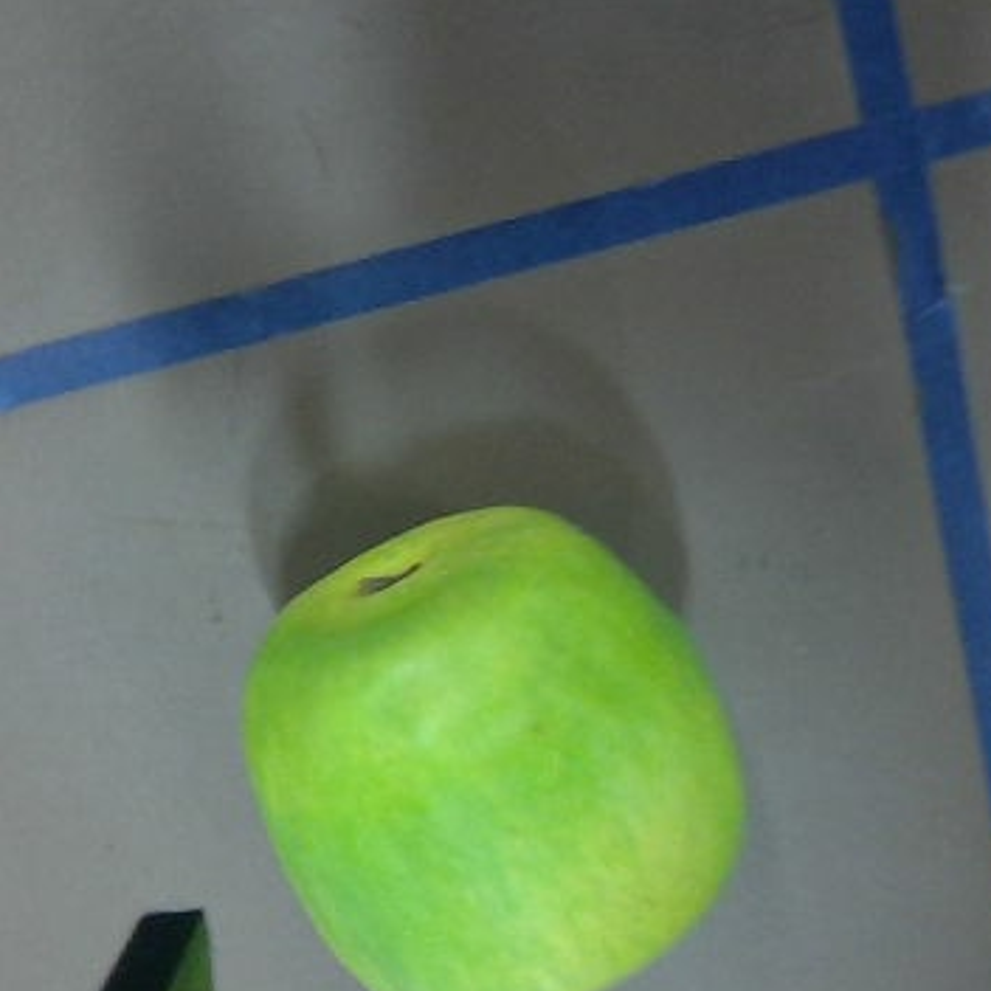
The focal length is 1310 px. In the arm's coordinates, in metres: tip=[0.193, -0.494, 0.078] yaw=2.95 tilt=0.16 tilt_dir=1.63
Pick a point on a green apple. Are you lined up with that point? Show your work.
Green apple: at (496, 772)
Spot straight below the gripper: (575, 792)
Gap right in the image ≈ -0.011 m
Gap up in the image ≈ 0.004 m
Image right, in the arm's axes = (cos(yaw), sin(yaw)) = (cos(2.95), sin(2.95)) = (-0.982, 0.190)
Image up, in the arm's axes = (-sin(yaw), cos(yaw)) = (-0.190, -0.982)
Move = gap right × image right + gap up × image up = -0.011 × (-0.982, 0.190) + 0.004 × (-0.190, -0.982) = (0.010, -0.006) m
Target = tip + move = (0.193, -0.494) + (0.010, -0.006) = (0.203, -0.500) m
Length of the move = √(0.010² + (-0.006)²) = 0.012 m
Lined up (within 0.02 m)? 0.012 < 0.02, so yes
